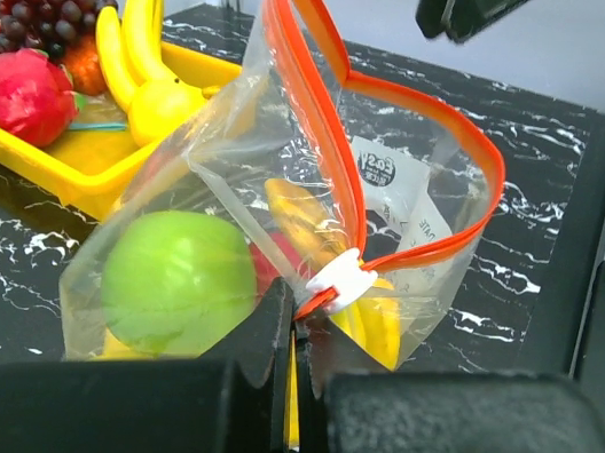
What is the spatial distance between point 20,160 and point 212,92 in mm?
201

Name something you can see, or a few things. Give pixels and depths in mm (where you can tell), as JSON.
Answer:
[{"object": "white slider", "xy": [342, 283], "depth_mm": 103}, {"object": "green apple", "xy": [175, 280]}]

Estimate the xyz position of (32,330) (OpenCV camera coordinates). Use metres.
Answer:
(-0.199, 0.076, 0.323)

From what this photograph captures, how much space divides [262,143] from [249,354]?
7.4 cm

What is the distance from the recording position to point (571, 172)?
1.635 feet

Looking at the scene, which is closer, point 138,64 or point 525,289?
point 525,289

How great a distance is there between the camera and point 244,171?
0.141 m

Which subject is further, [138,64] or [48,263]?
[138,64]

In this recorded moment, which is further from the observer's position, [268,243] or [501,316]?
[501,316]

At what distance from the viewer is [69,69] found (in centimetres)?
52.7

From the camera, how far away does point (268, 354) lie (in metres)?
0.087

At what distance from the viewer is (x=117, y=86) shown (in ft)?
1.616

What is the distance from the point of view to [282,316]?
0.360 feet

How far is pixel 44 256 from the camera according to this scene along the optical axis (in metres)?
0.376

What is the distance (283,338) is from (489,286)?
0.319m

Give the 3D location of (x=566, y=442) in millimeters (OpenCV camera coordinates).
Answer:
(19, 16, 32)

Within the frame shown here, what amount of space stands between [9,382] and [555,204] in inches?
20.02

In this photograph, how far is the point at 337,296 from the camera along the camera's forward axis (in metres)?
0.102
